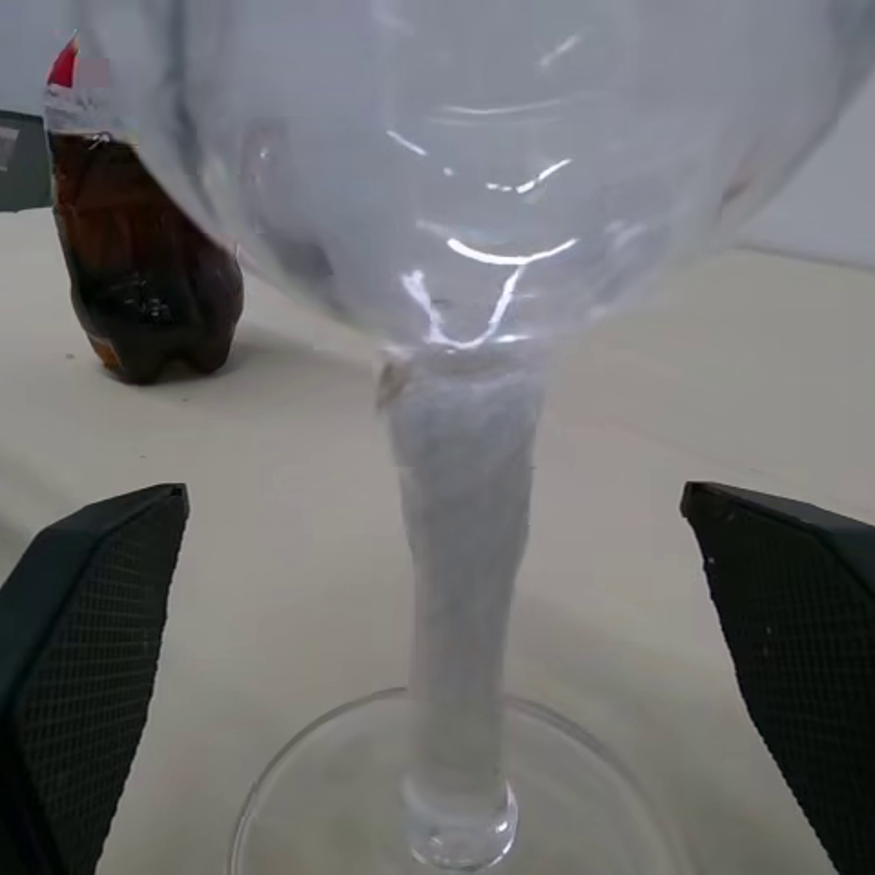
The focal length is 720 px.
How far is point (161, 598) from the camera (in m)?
0.089
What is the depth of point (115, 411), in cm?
28.4
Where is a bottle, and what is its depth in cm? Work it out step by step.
Pixel: (155, 283)
Opposite edges: (45, 122), (208, 373)
Apparent span = √((208 - 45)² + (373 - 122)²) = 299 px
Real span ≈ 11.3 cm
Depth = focal length · real span / apparent span = 720 · 11.3 / 299 = 27.2 cm
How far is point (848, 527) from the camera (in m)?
0.074
